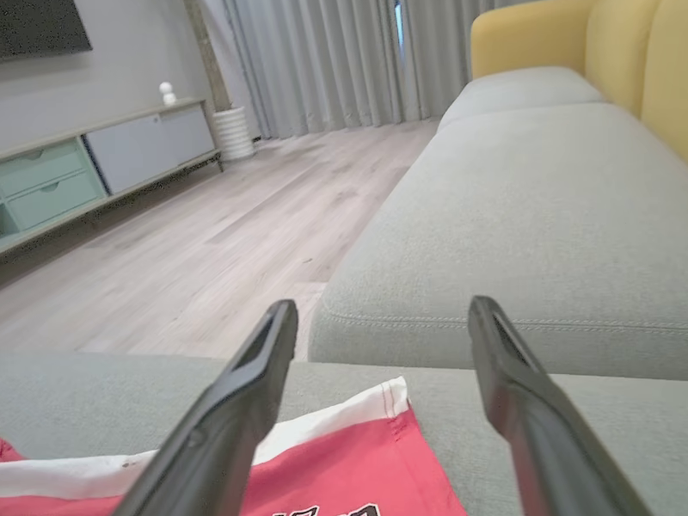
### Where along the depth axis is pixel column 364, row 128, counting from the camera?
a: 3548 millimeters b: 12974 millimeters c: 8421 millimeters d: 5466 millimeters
a

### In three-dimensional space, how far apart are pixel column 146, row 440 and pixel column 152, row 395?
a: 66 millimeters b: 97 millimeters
a

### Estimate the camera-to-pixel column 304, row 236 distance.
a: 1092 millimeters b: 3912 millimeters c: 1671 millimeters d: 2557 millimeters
c

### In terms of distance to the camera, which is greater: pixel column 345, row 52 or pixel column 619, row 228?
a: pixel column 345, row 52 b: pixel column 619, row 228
a

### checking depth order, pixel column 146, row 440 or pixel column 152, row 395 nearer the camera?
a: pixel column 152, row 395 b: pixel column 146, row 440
b

